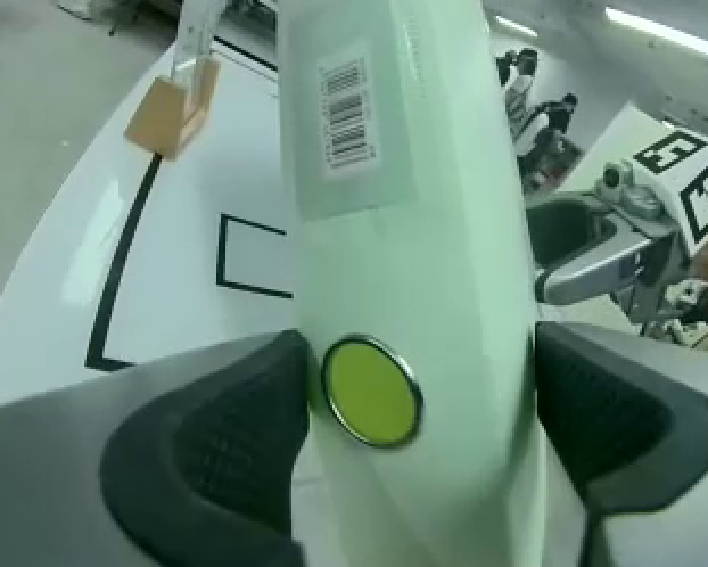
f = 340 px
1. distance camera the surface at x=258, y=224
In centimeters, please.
27.3 centimeters.
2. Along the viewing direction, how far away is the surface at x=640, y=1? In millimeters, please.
1890 millimeters.
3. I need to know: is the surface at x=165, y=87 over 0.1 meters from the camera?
Yes.
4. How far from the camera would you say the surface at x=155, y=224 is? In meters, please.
0.215 meters.
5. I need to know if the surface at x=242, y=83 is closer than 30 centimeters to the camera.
No.
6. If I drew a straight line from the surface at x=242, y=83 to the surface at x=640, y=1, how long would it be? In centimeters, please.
413.8 centimeters.
